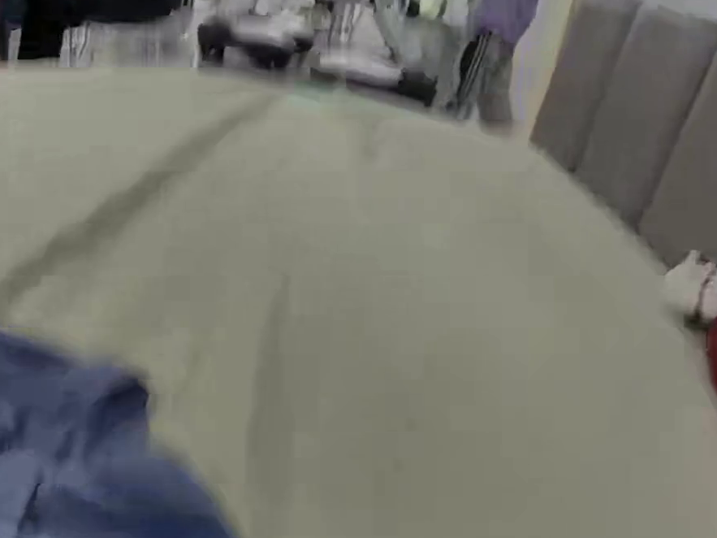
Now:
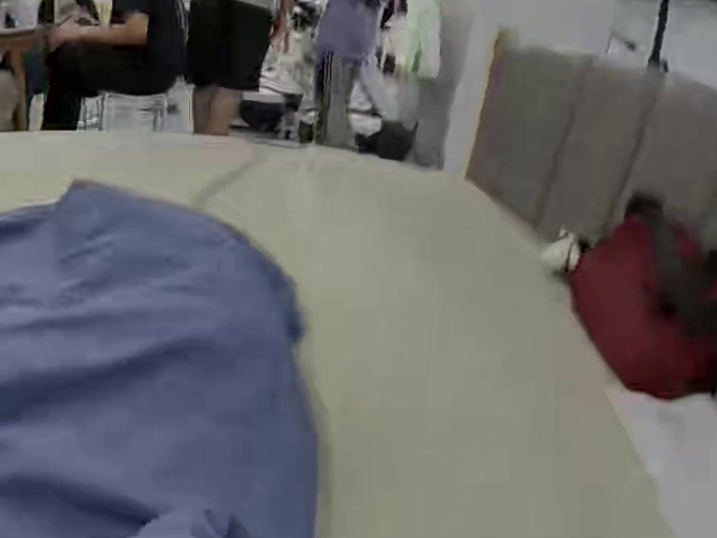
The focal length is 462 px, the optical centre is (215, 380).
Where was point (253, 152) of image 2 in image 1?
[255, 96]
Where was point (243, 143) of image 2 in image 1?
[243, 84]
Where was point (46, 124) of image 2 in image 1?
[22, 66]
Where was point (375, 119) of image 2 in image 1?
[395, 68]
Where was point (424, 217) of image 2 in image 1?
[509, 210]
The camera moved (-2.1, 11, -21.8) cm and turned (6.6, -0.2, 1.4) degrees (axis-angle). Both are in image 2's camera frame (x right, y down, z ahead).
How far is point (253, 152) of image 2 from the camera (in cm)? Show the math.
In image 1: (255, 96)
Lens distortion: too large to triangulate
Depth by eye ≈ 79.4 cm
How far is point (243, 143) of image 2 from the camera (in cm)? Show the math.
In image 1: (243, 84)
Lens distortion: too large to triangulate
Depth by eye ≈ 85.8 cm
